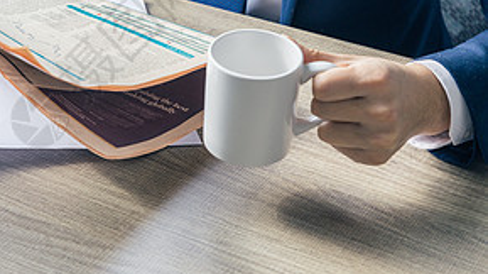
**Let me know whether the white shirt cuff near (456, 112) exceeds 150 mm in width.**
Nope

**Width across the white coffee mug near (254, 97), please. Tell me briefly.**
Best guess: 89 mm.

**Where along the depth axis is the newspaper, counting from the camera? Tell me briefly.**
It's about 995 mm away.

